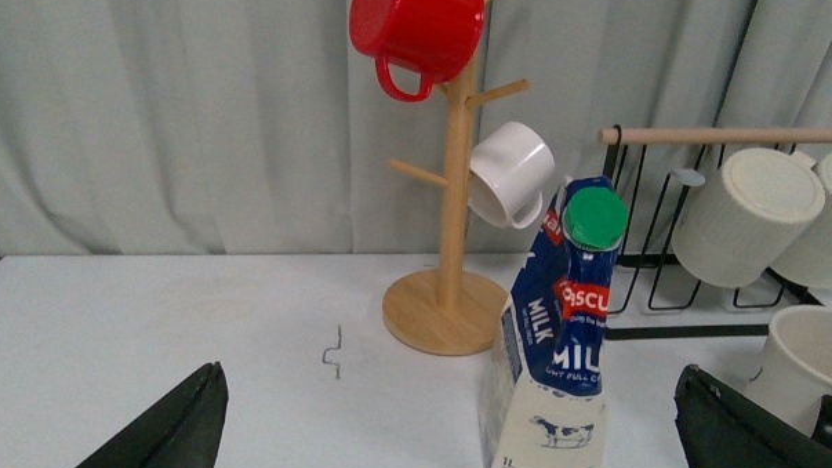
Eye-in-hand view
### To shove the green cap near <598, 216> toward the middle of the image, which side of it do you press on, right or left? Answer in JSON.
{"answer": "right"}

### If a box is put right beside the wooden mug tree near <443, 309> on its right-hand side in the picture, is it horizontally closer to the small white mug near <754, 209> than the wooden mug tree near <443, 309> is? Answer in JSON.
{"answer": "yes"}

### Suppose the cup near <511, 164> leans over sideways onto the small white mug near <754, 209>. Which side of the cup near <511, 164> should be propped, right or left, camera's view? Answer in JSON.
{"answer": "right"}

### Relative to the small white mug near <754, 209>, does the green cap near <598, 216> belong to the background or the foreground of the shot? Answer in JSON.
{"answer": "the foreground"}

### Gripper's trailing side when heading for the wooden mug tree near <443, 309>, camera view: left or right? Answer in JSON.
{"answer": "left"}

### If the photo were flipped horizontally, which side would the green cap near <598, 216> be on, left or right? Answer in JSON.
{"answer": "left"}

